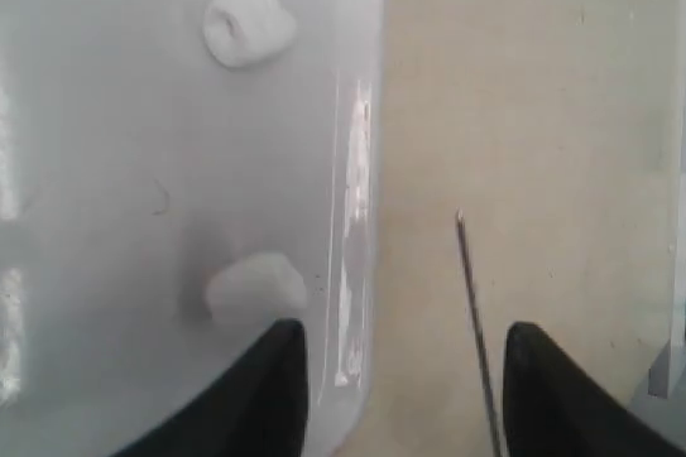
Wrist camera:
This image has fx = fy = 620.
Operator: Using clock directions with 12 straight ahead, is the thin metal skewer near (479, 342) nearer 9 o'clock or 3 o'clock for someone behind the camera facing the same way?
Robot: 3 o'clock
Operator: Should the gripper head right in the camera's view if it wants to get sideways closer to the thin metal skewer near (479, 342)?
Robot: Yes
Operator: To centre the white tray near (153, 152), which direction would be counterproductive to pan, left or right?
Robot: Right
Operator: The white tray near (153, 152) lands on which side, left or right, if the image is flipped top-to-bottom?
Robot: Left
